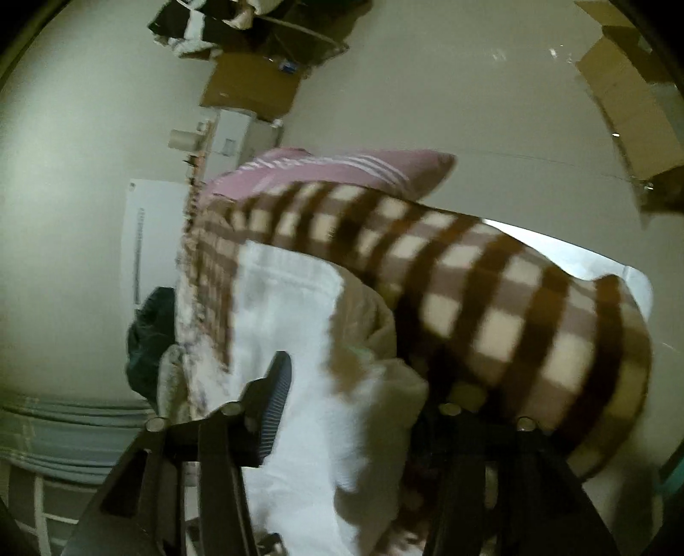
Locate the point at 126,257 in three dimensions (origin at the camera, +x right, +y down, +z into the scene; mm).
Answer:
(-1864, -295, 1718)

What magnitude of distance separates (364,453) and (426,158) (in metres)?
0.249

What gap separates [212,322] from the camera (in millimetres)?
339

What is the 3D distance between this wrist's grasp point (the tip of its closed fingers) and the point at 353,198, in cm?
10.9

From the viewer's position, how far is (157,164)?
1.611 meters

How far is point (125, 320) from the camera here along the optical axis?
6.049 feet

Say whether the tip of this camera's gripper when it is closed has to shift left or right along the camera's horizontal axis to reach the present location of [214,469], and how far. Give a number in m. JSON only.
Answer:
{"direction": "left", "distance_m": 0.033}

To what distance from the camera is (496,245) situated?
4.63 inches

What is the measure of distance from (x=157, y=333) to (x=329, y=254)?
1.911 m

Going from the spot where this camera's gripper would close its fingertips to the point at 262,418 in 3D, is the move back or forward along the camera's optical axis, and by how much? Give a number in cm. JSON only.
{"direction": "back", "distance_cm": 5.2}

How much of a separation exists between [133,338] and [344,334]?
2.188 m

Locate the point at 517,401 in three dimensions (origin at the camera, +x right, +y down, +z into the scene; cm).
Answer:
(7.1, 4.5, 8.3)

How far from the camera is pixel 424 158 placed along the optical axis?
0.225 meters

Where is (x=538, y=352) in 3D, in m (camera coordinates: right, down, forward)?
(0.077, 0.024, 0.080)

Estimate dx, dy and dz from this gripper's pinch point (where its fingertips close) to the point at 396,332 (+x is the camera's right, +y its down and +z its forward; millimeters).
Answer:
(28, -15, 6)

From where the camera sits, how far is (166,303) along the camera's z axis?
5.750 ft

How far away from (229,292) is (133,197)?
223.3cm

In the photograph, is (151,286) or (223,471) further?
(151,286)

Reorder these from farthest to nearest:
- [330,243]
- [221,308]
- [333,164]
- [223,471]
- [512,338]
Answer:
[221,308] > [333,164] > [330,243] > [512,338] > [223,471]

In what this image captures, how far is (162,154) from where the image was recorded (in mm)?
1605

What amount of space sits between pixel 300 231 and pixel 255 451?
0.487 ft

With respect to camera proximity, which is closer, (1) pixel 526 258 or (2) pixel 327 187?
(1) pixel 526 258

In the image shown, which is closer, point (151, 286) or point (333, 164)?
point (333, 164)

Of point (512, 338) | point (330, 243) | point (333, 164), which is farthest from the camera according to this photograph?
point (333, 164)

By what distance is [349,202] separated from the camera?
172mm

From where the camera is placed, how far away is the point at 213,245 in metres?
0.328

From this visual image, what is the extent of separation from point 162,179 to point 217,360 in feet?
7.114
